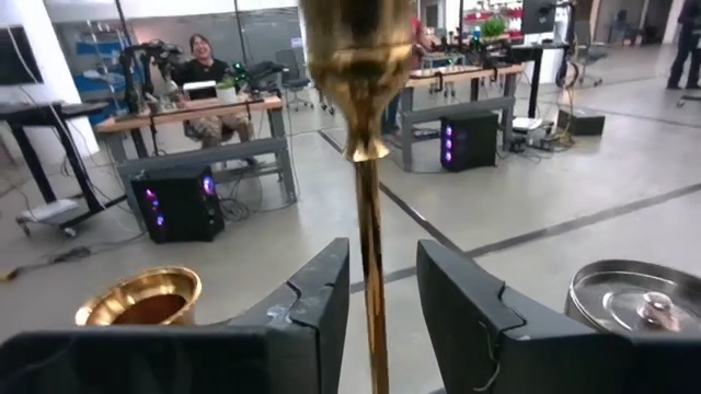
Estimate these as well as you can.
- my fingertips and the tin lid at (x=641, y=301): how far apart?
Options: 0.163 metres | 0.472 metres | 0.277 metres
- 0.163 metres
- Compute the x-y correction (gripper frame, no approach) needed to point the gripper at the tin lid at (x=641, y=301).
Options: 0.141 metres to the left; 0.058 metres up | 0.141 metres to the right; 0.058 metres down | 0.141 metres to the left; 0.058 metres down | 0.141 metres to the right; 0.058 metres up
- 0.141 metres to the right; 0.058 metres down
